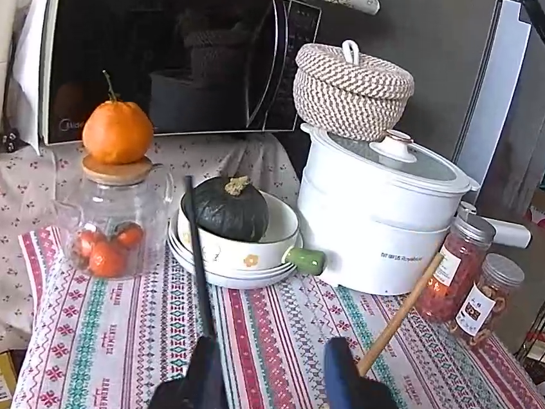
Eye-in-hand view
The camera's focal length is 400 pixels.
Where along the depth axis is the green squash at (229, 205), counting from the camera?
The green squash at (229, 205) sits about 44.7 centimetres away.
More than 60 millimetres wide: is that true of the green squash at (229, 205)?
yes
